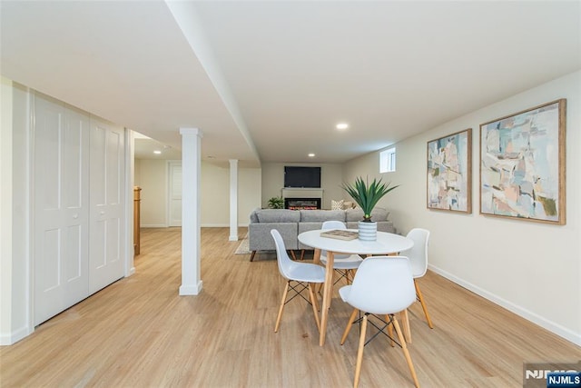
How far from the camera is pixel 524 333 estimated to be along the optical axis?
205 centimetres

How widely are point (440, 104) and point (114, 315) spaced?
13.1 feet

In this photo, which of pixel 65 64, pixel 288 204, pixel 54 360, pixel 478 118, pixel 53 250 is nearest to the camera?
pixel 65 64

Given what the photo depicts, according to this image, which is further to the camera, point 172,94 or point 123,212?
point 123,212

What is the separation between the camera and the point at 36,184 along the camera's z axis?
209 cm

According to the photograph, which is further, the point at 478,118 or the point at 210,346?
the point at 478,118

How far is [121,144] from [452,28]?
3.66 m

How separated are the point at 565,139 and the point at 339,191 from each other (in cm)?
632

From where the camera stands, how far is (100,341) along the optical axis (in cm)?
193

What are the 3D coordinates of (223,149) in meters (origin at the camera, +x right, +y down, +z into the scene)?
(-1.19, -0.79, 4.33)

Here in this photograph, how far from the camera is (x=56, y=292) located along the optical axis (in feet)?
7.48

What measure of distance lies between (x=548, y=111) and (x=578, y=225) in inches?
39.2

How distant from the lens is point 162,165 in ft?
24.9

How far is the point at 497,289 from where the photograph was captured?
2602mm

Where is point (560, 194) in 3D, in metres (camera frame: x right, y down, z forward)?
(2.25, 0.00, 2.03)

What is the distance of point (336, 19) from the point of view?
4.48 feet

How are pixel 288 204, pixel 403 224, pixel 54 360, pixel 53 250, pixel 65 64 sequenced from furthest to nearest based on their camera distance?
pixel 288 204, pixel 403 224, pixel 53 250, pixel 54 360, pixel 65 64

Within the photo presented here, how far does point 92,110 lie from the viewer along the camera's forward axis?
2217 millimetres

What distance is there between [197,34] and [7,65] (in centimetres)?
118

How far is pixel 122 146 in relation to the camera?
10.6ft

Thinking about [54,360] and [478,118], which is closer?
[54,360]

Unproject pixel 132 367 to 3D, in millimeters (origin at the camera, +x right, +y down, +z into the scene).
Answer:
(-1072, 1173, 1646)

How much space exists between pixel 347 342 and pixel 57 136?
317 cm
